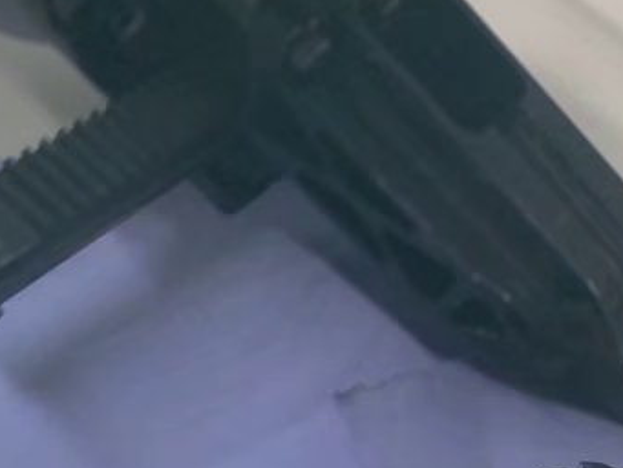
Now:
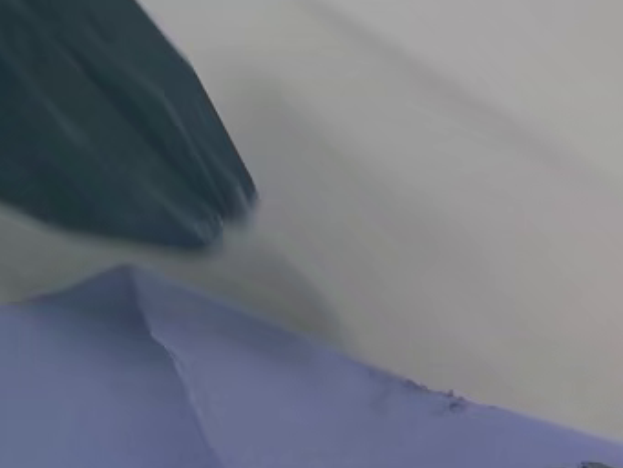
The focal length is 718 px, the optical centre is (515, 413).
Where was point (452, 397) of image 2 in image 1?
moved
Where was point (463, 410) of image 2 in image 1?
moved
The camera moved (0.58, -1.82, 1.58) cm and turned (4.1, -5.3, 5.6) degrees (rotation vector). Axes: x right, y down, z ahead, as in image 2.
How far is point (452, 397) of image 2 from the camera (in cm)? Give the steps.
Same point in image 1: it moved, so can't triangulate
Depth ≈ 11.4 cm
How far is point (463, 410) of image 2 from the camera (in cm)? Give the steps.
Same point in image 1: it moved, so can't triangulate
Depth ≈ 11.2 cm
